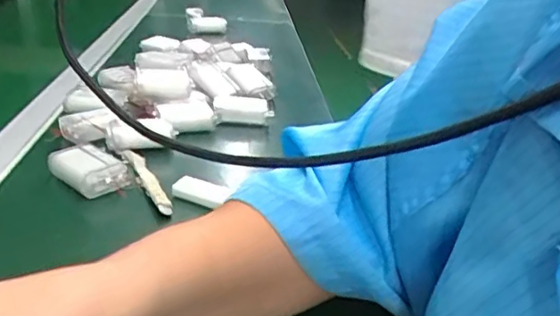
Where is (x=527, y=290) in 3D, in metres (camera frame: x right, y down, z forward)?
(0.092, 0.049, 0.208)

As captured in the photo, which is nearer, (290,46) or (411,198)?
(411,198)

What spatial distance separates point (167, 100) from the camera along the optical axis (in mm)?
612

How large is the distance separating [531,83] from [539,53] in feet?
0.038

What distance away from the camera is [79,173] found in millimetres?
439

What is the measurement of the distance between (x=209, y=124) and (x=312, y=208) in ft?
1.094

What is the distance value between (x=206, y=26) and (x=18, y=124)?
536 mm

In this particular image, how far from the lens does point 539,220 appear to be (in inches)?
8.13

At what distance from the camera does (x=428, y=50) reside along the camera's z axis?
29.4cm

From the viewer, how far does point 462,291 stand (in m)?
0.232

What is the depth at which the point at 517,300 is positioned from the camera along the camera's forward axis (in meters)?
0.211

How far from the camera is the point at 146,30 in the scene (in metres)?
1.122

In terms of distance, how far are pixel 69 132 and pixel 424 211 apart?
0.376 meters

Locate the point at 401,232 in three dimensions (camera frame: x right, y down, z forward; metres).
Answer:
(0.062, 0.038, 0.287)

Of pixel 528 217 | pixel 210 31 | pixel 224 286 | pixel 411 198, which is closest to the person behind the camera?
pixel 528 217

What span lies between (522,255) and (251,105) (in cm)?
45.1

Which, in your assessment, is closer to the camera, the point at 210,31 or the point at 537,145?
the point at 537,145

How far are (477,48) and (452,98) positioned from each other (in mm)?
25

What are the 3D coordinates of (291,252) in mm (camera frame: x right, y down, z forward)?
(5, 46, 276)

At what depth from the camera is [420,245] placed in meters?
0.281

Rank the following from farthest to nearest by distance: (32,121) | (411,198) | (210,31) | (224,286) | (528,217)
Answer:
(210,31), (32,121), (411,198), (224,286), (528,217)

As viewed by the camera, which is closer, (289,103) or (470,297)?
(470,297)

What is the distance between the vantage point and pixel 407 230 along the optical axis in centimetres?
28.3
